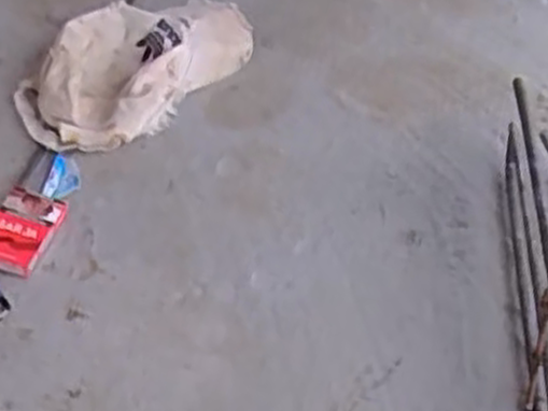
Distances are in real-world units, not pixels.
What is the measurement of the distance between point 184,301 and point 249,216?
0.119m

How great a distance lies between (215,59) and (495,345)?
0.495 metres

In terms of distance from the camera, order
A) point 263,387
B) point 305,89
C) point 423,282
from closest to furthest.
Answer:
point 263,387 → point 423,282 → point 305,89

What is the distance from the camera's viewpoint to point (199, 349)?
2.426ft

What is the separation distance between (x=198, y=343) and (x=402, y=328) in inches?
6.91

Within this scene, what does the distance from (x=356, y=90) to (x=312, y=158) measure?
0.422 feet

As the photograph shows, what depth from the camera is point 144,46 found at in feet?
3.448

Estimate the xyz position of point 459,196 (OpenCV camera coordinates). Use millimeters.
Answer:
(189, -9, 862)

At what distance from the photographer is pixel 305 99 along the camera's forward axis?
38.69 inches

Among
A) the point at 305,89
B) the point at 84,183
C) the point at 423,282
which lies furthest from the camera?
the point at 305,89

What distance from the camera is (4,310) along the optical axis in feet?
2.575

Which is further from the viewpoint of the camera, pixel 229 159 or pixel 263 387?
pixel 229 159

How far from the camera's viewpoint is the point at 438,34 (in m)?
1.043

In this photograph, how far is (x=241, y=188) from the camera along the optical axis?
0.877 m

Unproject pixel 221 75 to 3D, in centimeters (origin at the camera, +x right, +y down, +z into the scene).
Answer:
(-6.1, -15.3, 101.5)

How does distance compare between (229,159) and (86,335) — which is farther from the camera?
(229,159)

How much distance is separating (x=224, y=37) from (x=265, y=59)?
6.7cm

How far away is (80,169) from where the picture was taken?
911mm

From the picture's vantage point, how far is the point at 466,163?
898mm

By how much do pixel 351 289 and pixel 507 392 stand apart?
166mm

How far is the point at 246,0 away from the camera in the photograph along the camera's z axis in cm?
113.3

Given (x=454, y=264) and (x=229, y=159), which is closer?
(x=454, y=264)

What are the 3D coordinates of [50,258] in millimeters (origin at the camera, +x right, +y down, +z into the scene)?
(-209, 50, 828)
